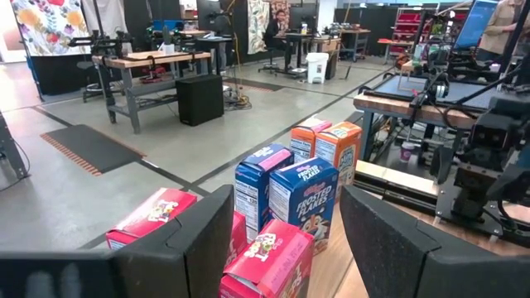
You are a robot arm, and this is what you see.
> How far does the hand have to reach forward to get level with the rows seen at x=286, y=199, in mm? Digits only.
155
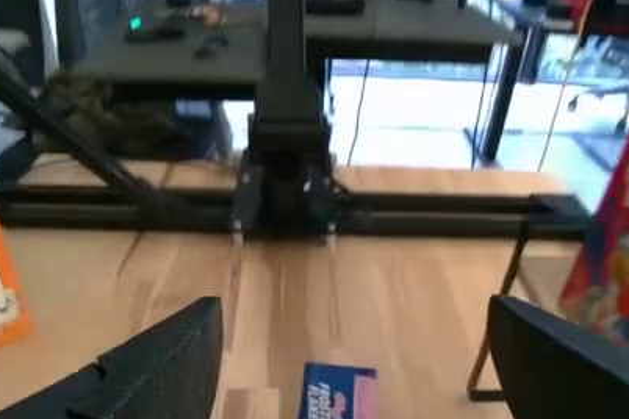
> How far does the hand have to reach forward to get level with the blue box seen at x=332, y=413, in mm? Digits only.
117
